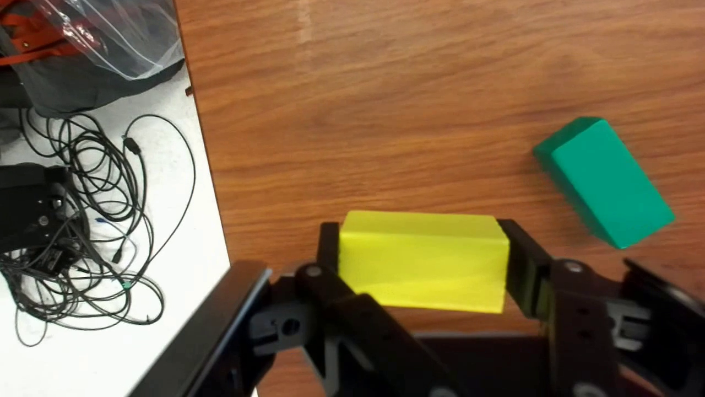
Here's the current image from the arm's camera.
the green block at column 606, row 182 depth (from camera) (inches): 7.4
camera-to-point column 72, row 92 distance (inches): 32.8
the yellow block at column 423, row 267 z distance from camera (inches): 5.9
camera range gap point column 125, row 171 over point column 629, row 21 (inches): 34.8
